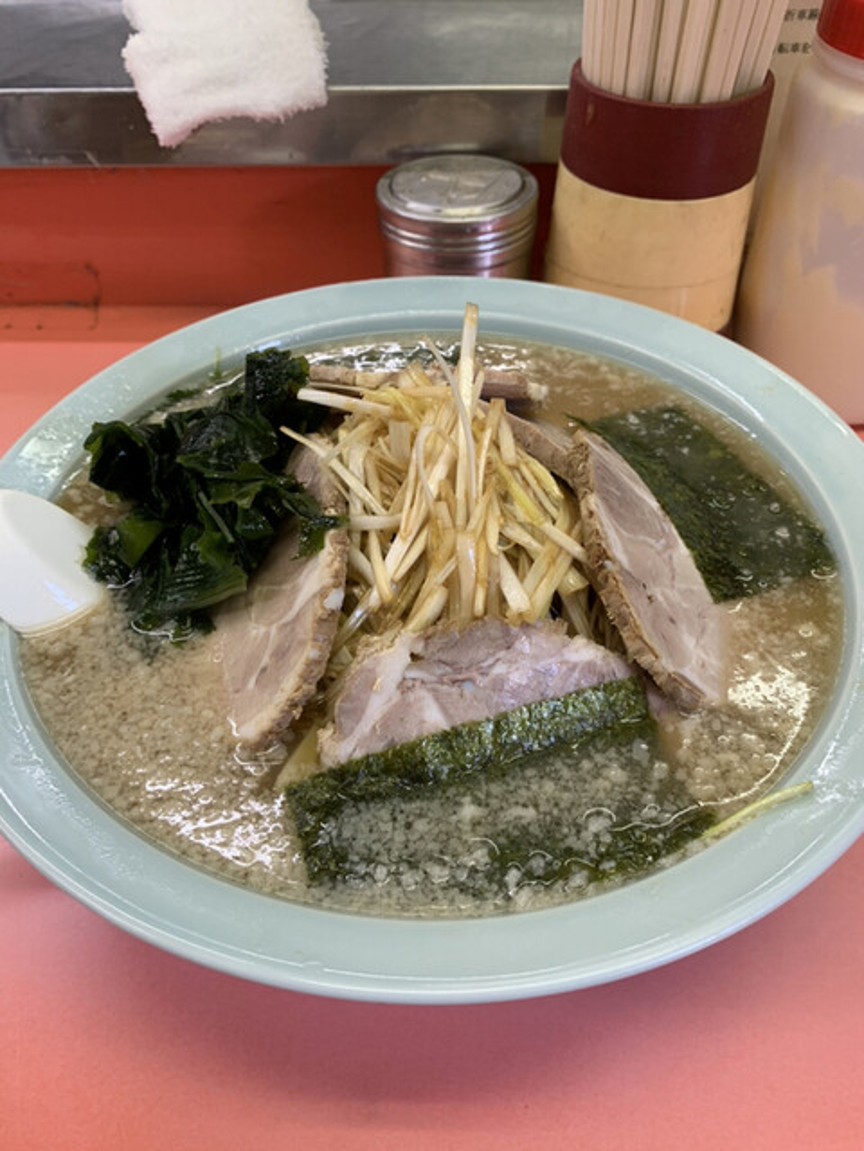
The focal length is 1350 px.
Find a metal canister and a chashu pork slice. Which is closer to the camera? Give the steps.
Metal canister: at (458, 216), depth ≈ 51.7 cm
Chashu pork slice: at (456, 684), depth ≈ 37.9 cm
Comparison: 37.9 < 51.7
Answer: chashu pork slice
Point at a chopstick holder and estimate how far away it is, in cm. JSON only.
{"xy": [657, 198], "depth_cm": 49.3}
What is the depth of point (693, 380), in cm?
47.5
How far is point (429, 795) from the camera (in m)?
0.37
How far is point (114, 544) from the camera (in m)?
0.43
